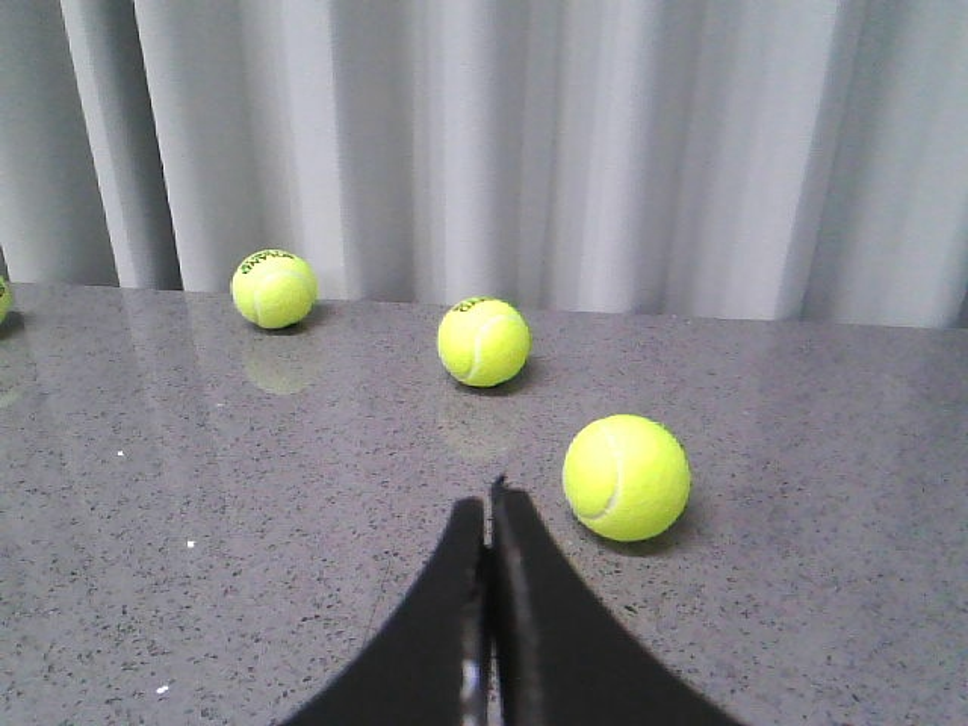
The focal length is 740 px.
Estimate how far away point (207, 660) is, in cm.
33.2
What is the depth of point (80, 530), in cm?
40.8
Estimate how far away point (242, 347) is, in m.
0.611
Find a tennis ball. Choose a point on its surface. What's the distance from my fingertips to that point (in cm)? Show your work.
Where the fingertips would meet: at (498, 549), depth ≈ 11.7 cm
Tennis ball: at (626, 468), depth ≈ 37.5 cm
Forward = object depth - fingertip depth = 37.5 - 11.7 = 25.8 cm
Right of the fingertips ≈ 7.1 cm
Down from the fingertips ≈ 3.0 cm
Total distance = √(forward² + right² + down²) = √(25.8² + 7.1² + 3.0²) = 26.9 cm
